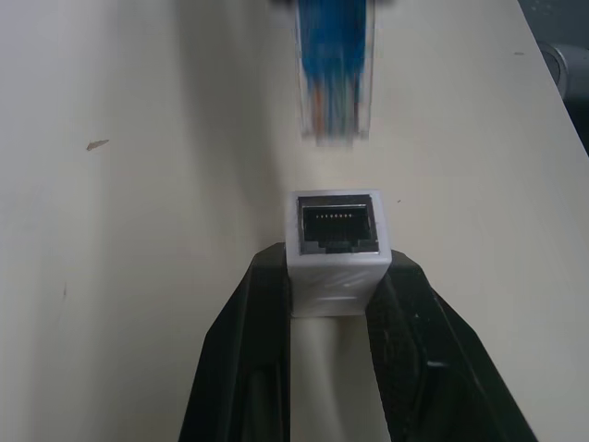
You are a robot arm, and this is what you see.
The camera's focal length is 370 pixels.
The range from the camera to the white coupler at [337, 249] is 75 mm.
Point [174, 307] has a depth from the camera of 95 mm.
Point [211, 67] appears at a camera distance of 131 mm.
In camera coordinates, point [471, 342] has a depth of 63 mm.
Of the two, point [136, 340] and point [248, 62], the one nearest the camera is point [136, 340].
The depth of point [256, 160] is 116 mm.
